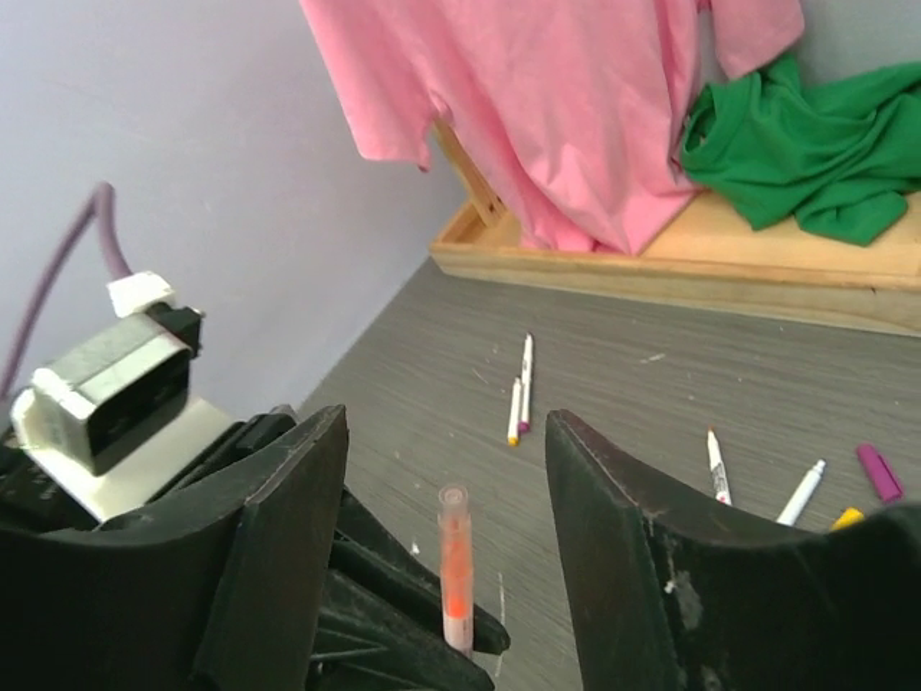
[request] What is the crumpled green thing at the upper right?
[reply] It is a piece of green fabric, possibly a garment.
[request] Sideways, where's the orange pen near (455,569) compared to the fingertips? [centimeters] Reply in plain English.
[reply] Probably 0.3 cm right.
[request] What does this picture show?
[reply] A black gripper is over a grey surface with scattered markers, with pink and green fabric on a wooden frame behind.
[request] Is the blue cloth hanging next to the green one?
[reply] No, that cloth is pink.
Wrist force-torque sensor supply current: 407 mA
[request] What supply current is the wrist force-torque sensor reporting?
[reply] 407 mA
[request] Estimate how far from the lens the orange pen near (455,569) is. [centimeters] Reply in plain English.
[reply] Depth: 16.8 cm.
